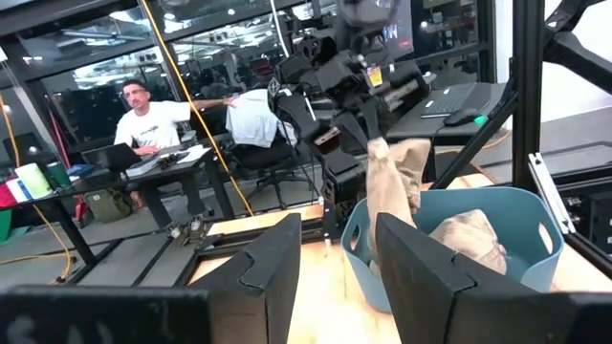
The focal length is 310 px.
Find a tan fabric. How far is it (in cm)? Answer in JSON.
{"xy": [387, 199], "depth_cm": 38.5}
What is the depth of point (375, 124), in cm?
42.6
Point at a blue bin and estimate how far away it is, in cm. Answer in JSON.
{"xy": [514, 209], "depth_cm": 47.5}
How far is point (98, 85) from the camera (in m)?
3.554
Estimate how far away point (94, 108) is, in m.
3.594
